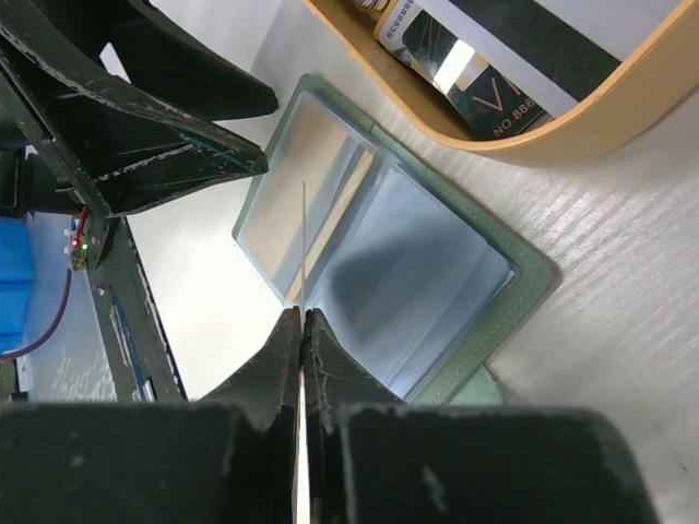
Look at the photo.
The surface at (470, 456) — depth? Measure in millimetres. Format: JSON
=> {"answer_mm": 32}
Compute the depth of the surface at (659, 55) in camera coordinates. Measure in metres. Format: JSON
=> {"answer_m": 0.102}
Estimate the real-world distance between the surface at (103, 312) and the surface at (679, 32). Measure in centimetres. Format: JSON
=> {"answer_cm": 49.3}
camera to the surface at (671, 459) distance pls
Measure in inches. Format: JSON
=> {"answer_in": 5.2}
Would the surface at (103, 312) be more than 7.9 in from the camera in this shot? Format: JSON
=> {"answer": true}
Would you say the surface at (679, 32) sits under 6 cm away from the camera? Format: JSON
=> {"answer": false}
